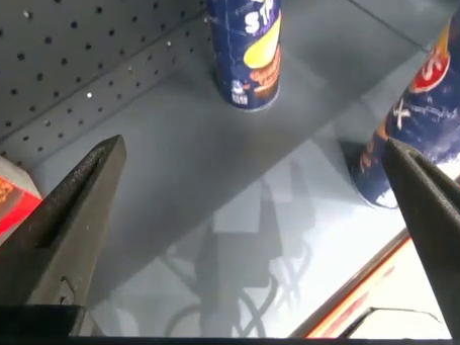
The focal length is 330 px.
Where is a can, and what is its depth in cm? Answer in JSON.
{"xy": [244, 1], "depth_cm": 23.3}
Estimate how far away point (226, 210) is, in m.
0.32
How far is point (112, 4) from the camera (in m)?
0.28
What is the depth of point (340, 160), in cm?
32.9
